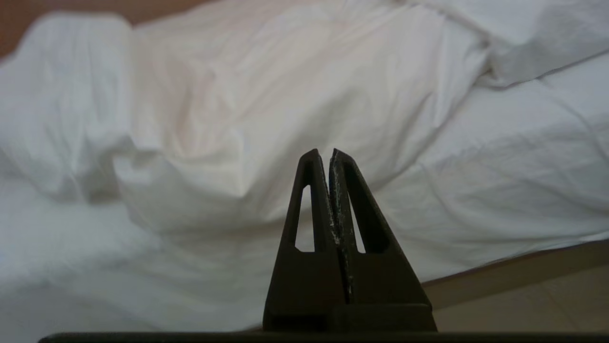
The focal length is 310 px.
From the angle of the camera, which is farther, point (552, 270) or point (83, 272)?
point (552, 270)

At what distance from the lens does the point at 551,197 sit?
447mm

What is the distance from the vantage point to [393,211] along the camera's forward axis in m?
0.437

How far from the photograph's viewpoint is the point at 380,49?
0.416 meters

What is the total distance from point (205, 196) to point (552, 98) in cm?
47.1

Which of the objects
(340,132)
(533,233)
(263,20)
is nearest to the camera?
(340,132)

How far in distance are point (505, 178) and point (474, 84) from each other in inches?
5.95

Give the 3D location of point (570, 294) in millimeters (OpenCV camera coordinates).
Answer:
(643, 293, 742)

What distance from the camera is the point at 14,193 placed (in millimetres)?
598

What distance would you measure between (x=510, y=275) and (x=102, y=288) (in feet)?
2.885

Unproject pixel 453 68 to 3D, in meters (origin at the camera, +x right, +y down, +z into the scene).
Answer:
(0.202, -0.143, 0.417)

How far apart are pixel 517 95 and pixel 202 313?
596 mm

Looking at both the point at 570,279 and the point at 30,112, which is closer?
the point at 30,112

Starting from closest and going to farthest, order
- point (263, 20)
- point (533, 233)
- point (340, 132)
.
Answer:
point (340, 132), point (533, 233), point (263, 20)

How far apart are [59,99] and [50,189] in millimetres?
141

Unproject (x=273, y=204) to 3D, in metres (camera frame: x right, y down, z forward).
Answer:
(-0.037, 0.036, 0.363)

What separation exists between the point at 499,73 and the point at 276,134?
0.336 meters

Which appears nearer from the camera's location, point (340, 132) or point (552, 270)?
point (340, 132)

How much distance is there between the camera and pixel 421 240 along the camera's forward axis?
0.466 m

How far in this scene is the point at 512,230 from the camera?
1.532ft

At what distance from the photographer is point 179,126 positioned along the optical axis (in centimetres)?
36.0

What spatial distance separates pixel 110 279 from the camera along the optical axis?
1.530 ft

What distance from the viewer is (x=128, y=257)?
452mm
